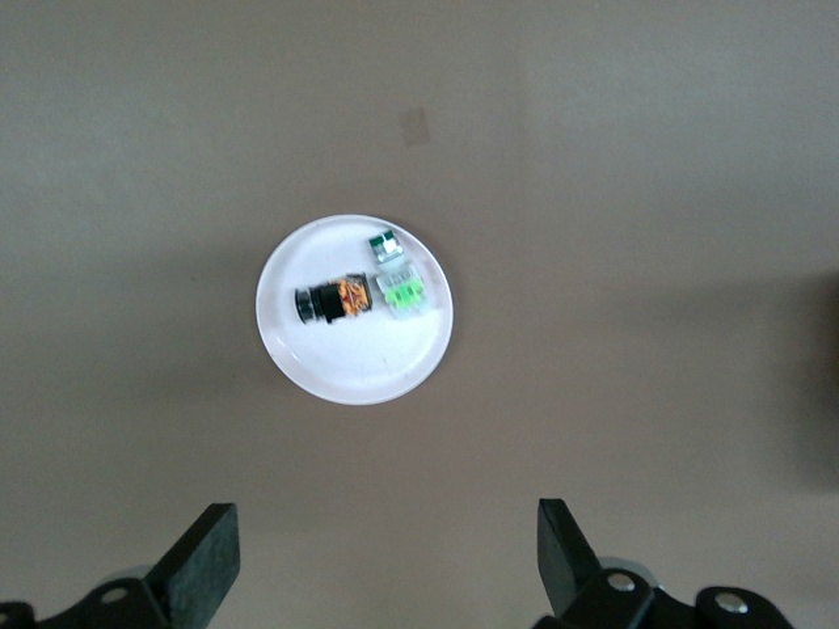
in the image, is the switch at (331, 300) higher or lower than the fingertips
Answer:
Higher
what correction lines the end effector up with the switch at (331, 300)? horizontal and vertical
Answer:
Left: 74 mm / up: 53 mm
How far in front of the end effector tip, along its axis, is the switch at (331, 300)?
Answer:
304 mm
